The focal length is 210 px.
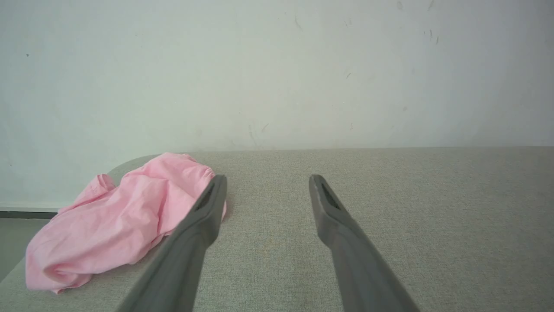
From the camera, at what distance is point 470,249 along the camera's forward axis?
0.742 feet

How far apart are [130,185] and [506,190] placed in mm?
544

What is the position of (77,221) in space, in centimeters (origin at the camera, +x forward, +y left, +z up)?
(23.9, 22.7, -8.1)

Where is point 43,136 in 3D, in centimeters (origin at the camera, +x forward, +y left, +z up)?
(61.3, 69.4, 4.4)

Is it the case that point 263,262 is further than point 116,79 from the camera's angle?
No

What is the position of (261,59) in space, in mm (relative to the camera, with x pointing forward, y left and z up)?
(483, 31, 204)

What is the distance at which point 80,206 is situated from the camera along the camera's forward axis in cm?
26.2

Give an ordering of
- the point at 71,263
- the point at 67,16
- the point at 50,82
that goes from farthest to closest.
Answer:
1. the point at 50,82
2. the point at 67,16
3. the point at 71,263

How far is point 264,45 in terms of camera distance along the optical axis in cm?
46.7

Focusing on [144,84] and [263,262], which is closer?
[263,262]

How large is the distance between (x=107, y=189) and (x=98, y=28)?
0.382 metres

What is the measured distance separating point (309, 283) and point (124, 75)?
1.924ft

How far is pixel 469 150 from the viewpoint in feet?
1.393

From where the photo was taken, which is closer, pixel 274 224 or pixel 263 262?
pixel 263 262

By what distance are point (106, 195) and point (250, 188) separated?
0.202 m

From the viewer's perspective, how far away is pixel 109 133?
1.980 feet

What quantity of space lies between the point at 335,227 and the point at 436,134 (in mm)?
649

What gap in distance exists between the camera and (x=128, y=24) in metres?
0.450

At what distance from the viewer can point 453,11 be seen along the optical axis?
1.361 ft

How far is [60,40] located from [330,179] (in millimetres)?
663

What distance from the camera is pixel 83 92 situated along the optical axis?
536 millimetres

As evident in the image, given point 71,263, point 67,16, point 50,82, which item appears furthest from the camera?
point 50,82

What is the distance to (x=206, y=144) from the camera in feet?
2.010
